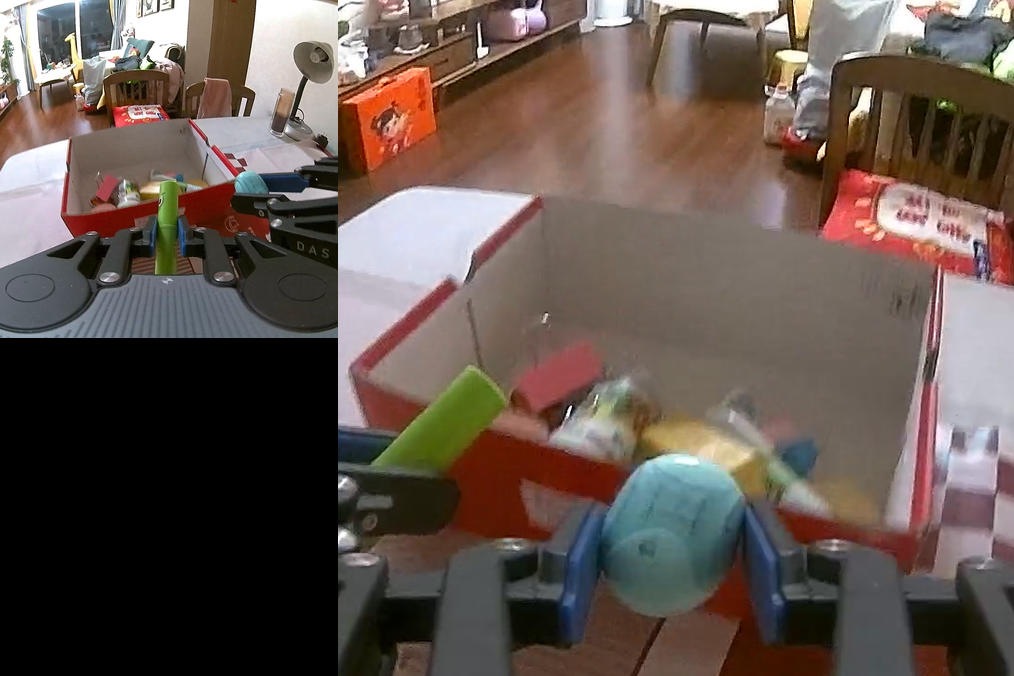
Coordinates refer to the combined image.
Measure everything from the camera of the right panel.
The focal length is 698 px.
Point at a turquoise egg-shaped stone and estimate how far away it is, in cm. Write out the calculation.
Position in the image: (676, 534)
Edge pixels: (648, 616), (691, 455)
Size in pixels = √((691 - 648)² + (616 - 455)²) = 167 px
True size ≈ 3.3 cm
Depth = focal length · true size / size in pixels = 698 · 3.3 / 167 = 13.8 cm
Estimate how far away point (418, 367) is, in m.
0.36
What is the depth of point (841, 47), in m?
2.22
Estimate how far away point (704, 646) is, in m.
0.32
